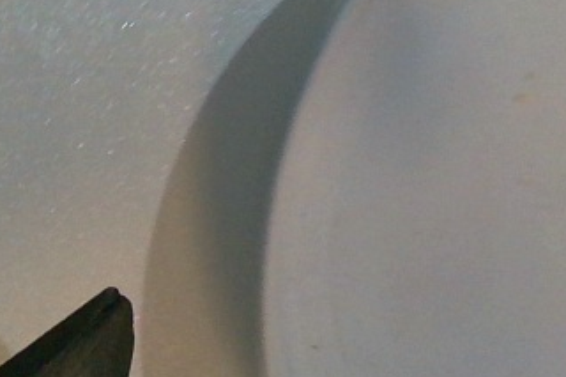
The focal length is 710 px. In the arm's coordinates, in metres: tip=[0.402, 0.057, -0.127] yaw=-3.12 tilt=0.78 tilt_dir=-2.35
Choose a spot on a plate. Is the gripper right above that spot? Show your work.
Plate: at (558, 151)
Spot straight below the gripper: (230, 264)
Offset right in the picture ~ 0.089 m
Offset up in the picture ~ 0.026 m
Picture right, in the arm's axes = (cos(yaw), sin(yaw)) = (cos(-3.12), sin(-3.12)) = (-1.000, -0.022)
Picture up, in the arm's axes = (-sin(yaw), cos(yaw)) = (0.022, -1.000)
Move = offset right * picture right + offset up * picture up = 0.089 * (-1.000, -0.022) + 0.026 * (0.022, -1.000) = (-0.088, -0.028) m
Goal = tip + move = (0.402, 0.057) + (-0.088, -0.028) = (0.314, 0.029) m
Length of the move = sqrt((-0.088)**2 + (-0.028)**2) = 0.092 m
Lined up (within 0.02 m)? 0.092 >= 0.02, so no
